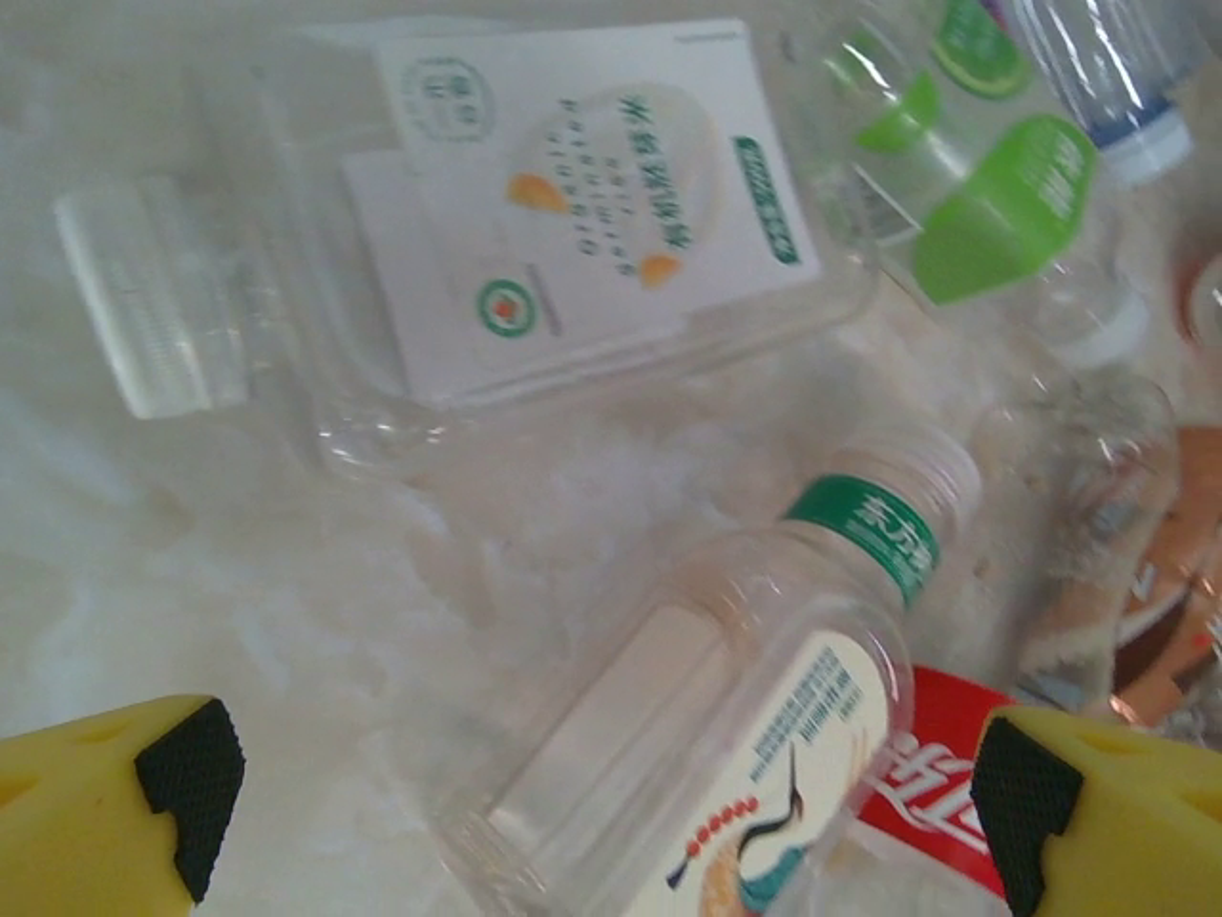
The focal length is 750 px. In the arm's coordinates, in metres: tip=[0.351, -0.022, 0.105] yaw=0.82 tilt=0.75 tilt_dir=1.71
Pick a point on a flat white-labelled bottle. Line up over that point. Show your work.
Flat white-labelled bottle: at (554, 211)
Going straight down, the gripper lands at: (400, 646)
Error right in the picture: about 0.012 m
Error up in the picture: about 0.087 m
Picture right, in the arm's axes = (cos(yaw), sin(yaw)) = (cos(0.82), sin(0.82)) = (0.682, 0.731)
Picture up, in the arm's axes = (-sin(yaw), cos(yaw)) = (-0.731, 0.682)
Move = error right * picture right + error up * picture up = 0.012 * (0.682, 0.731) + 0.087 * (-0.731, 0.682) = (-0.055, 0.068) m
New position = tip + move = (0.351, -0.022) + (-0.055, 0.068) = (0.296, 0.046) m
Distance to move = sqrt((-0.055)^2 + 0.068^2) = 0.087 m
Lined up before the move (within 0.02 m)? 0.087 >= 0.02, so no
